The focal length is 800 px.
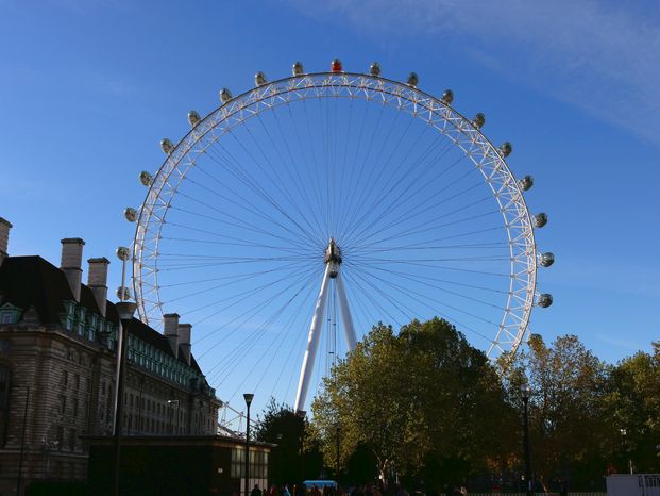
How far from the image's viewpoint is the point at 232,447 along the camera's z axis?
2221 inches

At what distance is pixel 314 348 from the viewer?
57.8 meters

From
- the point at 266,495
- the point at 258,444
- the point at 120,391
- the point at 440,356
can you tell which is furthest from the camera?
the point at 440,356

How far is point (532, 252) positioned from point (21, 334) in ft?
155

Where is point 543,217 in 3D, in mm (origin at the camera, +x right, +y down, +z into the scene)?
(17608, -2498, 65766)

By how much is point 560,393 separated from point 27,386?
1842 inches

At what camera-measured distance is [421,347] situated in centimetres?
7554

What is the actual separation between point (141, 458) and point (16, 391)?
2531 centimetres

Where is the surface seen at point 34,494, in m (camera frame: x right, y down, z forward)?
(-24.86, 20.70, 66.66)

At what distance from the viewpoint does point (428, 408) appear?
66223 mm

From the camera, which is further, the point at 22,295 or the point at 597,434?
the point at 22,295

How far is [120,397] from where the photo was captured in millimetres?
26298

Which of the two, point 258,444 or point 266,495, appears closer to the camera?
point 266,495

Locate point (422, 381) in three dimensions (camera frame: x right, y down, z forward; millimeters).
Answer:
(7796, 11245, 67155)

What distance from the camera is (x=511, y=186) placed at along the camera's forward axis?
65799mm

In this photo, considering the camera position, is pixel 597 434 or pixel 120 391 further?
pixel 597 434

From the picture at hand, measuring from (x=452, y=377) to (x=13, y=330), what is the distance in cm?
4087

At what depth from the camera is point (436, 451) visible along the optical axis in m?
67.2

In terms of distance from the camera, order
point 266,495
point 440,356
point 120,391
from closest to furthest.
point 120,391 → point 266,495 → point 440,356

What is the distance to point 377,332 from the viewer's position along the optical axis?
7449cm

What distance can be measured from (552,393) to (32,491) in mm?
43656

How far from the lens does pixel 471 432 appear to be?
67.4 meters

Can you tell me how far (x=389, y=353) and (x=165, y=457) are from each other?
2313 centimetres
